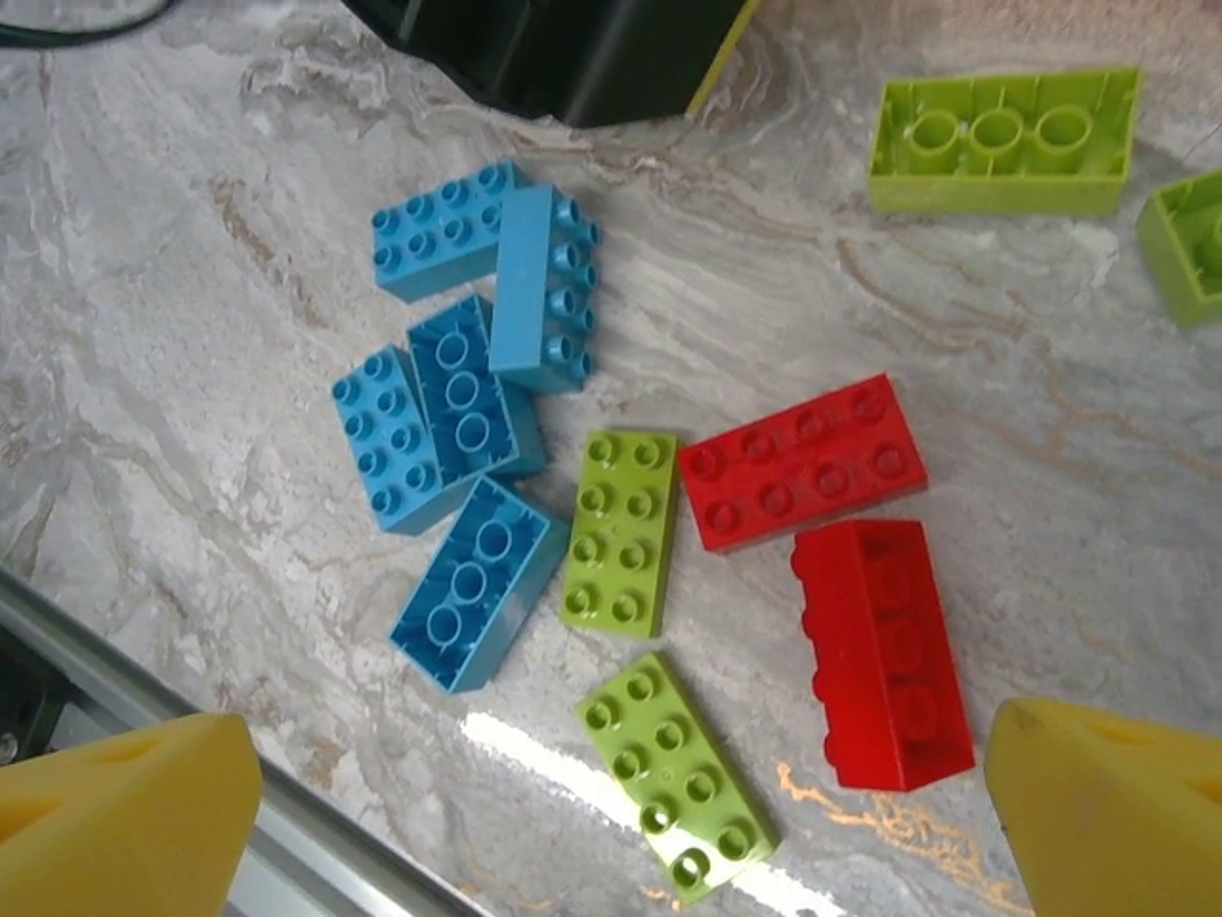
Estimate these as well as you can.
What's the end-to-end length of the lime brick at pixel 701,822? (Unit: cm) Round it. about 6 centimeters
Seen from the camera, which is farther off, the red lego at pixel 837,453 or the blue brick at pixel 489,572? the blue brick
